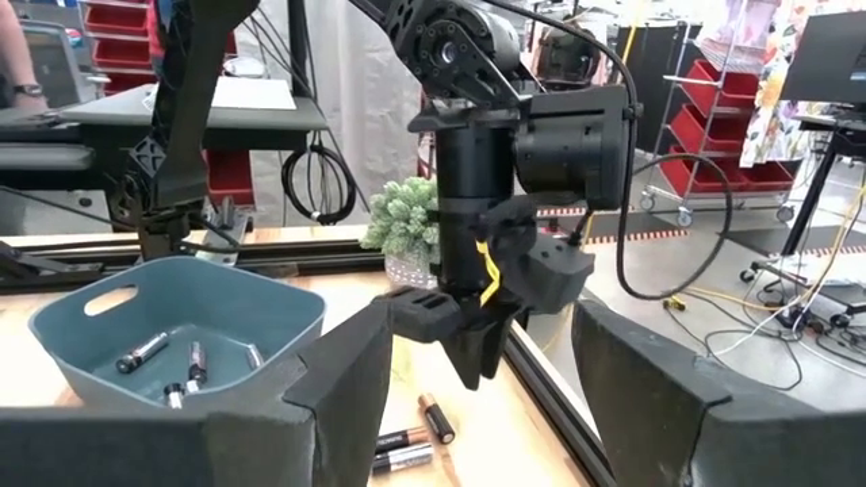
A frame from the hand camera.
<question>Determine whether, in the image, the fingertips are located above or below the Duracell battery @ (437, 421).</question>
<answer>Above.</answer>
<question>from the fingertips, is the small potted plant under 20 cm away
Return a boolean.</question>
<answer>False</answer>
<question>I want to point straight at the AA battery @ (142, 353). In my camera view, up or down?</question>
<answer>Down.</answer>
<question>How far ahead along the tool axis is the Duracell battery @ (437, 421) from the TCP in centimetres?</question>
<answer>About 19.2 cm.</answer>
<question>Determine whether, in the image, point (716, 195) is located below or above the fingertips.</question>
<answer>Above.</answer>
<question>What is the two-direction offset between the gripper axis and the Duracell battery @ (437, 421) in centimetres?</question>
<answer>1.2 cm left / 20.9 cm down.</answer>
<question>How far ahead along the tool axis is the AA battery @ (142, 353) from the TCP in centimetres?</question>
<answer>About 24.5 cm.</answer>
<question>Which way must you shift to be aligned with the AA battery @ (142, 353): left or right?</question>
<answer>Left.</answer>
